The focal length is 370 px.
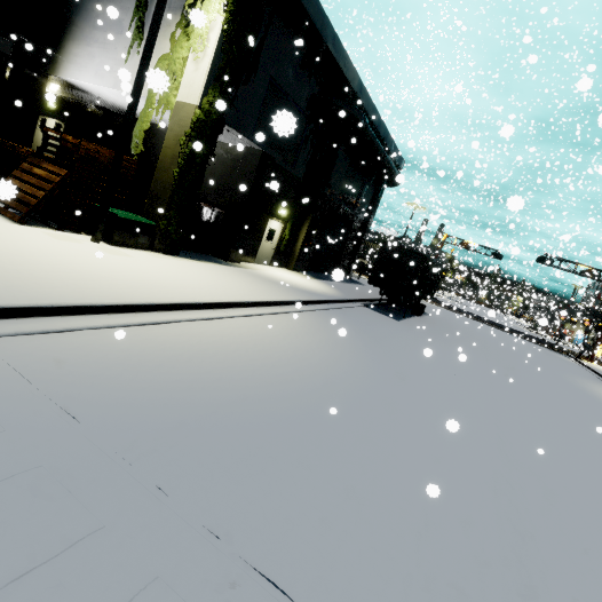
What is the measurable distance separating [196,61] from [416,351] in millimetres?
12025

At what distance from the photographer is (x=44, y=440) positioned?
11.3 ft

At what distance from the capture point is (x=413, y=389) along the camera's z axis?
338 inches

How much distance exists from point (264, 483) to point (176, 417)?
53.1 inches

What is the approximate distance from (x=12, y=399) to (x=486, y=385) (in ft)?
39.2

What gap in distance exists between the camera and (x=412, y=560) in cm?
350

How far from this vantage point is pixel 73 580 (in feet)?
7.99

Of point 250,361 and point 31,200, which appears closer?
point 250,361

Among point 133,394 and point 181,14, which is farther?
point 181,14

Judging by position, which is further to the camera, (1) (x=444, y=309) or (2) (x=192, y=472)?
(1) (x=444, y=309)

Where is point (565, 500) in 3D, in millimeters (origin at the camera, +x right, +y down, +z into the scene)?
(4199, 3149, 5736)

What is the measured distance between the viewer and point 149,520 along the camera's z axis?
302 cm

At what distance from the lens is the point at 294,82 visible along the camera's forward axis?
51.7ft

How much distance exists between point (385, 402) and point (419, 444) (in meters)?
1.34

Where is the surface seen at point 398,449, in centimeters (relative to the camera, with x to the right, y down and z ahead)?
(148, 221, 552)

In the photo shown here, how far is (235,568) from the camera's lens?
2865mm

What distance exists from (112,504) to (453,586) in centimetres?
306

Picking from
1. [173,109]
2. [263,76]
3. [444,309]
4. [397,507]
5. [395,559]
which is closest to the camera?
[395,559]

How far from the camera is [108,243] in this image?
1110cm

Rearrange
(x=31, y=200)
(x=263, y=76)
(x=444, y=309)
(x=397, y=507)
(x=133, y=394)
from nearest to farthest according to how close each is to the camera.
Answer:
(x=397, y=507) → (x=133, y=394) → (x=31, y=200) → (x=263, y=76) → (x=444, y=309)

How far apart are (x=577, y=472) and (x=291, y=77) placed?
1649cm

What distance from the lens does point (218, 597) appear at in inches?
103

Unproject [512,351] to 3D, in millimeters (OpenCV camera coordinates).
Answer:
(13600, 3247, 23078)
